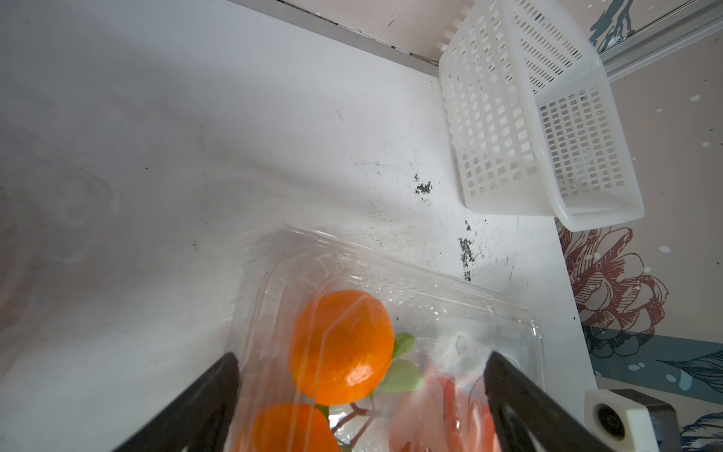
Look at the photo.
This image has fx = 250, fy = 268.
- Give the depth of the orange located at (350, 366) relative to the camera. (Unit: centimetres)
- About 13.1 centimeters from the camera.
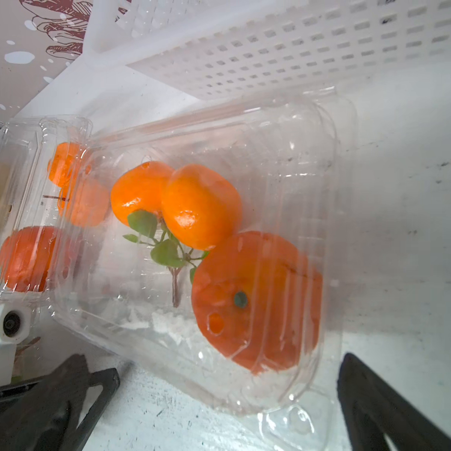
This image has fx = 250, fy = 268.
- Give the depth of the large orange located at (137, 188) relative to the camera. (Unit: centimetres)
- About 19.1 centimeters from the camera.
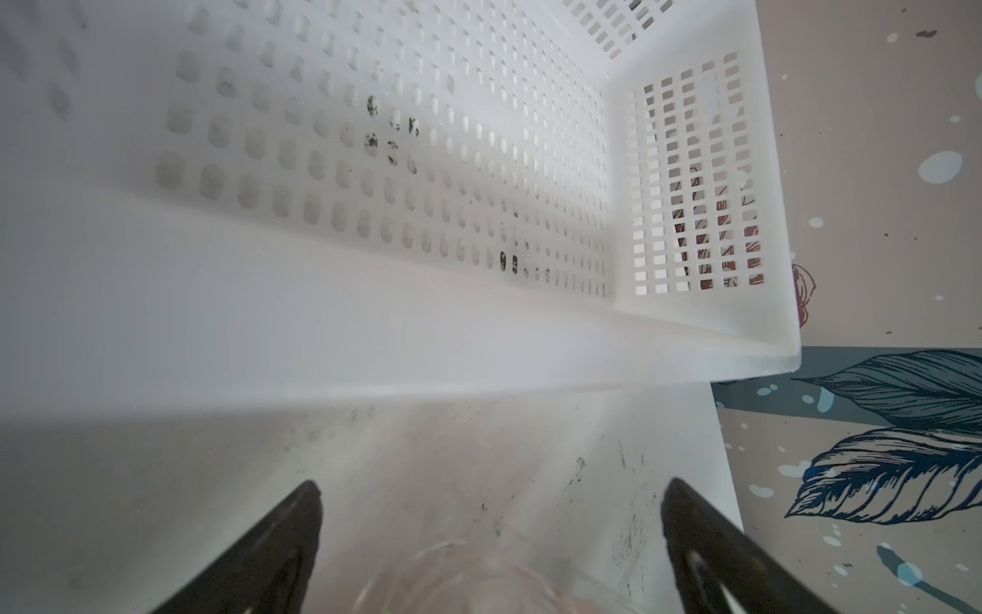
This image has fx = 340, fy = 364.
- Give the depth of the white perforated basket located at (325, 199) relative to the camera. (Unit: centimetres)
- About 13.4 centimeters from the camera.
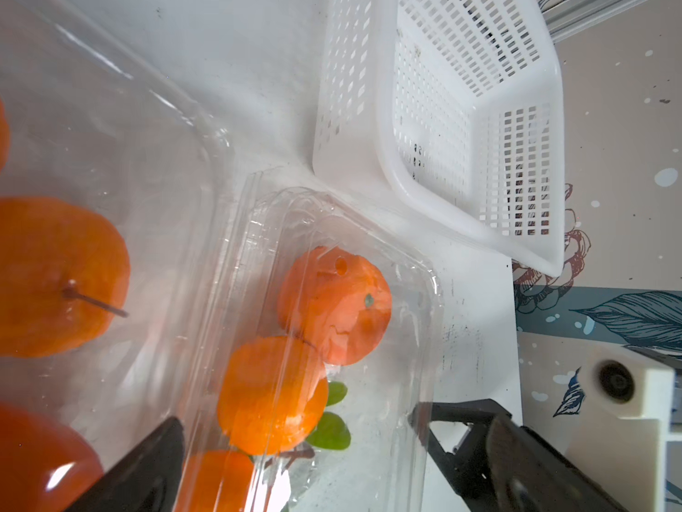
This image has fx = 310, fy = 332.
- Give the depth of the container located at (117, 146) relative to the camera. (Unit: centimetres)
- About 16.3 centimeters from the camera.
